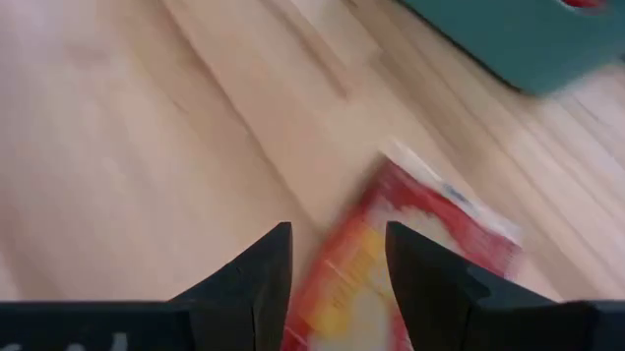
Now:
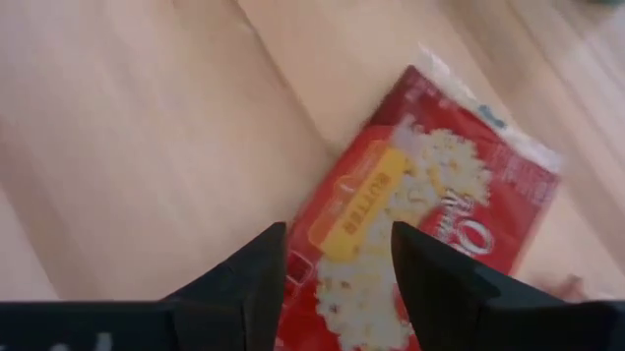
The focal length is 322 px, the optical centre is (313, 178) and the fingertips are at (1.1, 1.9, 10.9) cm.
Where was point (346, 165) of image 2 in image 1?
[331, 242]
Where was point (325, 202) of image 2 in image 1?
[311, 281]
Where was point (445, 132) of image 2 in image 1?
[416, 210]
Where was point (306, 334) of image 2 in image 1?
out of view
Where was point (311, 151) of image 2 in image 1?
[300, 231]
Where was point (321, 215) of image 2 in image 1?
[309, 293]
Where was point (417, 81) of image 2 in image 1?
[390, 169]
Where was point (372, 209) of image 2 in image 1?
[356, 285]
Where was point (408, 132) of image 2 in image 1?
[384, 211]
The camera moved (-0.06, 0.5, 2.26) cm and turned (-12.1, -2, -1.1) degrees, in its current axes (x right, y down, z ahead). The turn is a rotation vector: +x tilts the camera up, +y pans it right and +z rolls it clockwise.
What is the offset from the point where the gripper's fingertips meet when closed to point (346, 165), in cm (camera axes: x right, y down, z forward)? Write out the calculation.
Same point in image 1: (331, 242)
Lens distortion: small
Corrected for the turn = (331, 242) rotated by (12.1, 2, 1.1) degrees = (341, 174)
Shift in y = 174 - 165 = 9 px, too small to triangulate
Depth by eye ≈ 15.8 cm
Right of the camera = (x - centre x) · depth / focal length = (346 - 313) · 15.8 / 322 = 1.6 cm
Down from the camera = (y - centre y) · depth / focal length = (165 - 178) · 15.8 / 322 = -0.6 cm
Offset = (right, down, depth) - fingertips = (1.6, -0.6, 15.8) - (1.1, 1.9, 10.9) = (0.5, -2.5, 4.9) cm
Between the fingers? no
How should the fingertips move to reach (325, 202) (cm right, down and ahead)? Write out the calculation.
Same point in image 1: (311, 281)
Lens distortion: small
Corrected for the turn = (311, 281) rotated by (12.1, 2, 1.1) degrees = (321, 210)
Shift in y = 210 - 202 = 8 px, too small to triangulate
Depth by eye ≈ 15.2 cm
Right of the camera = (x - centre x) · depth / focal length = (325 - 313) · 15.2 / 322 = 0.6 cm
Down from the camera = (y - centre y) · depth / focal length = (202 - 178) · 15.2 / 322 = 1.1 cm
Offset = (right, down, depth) - fingertips = (0.6, 1.1, 15.2) - (1.1, 1.9, 10.9) = (-0.5, -0.8, 4.3) cm
Between the fingers? no
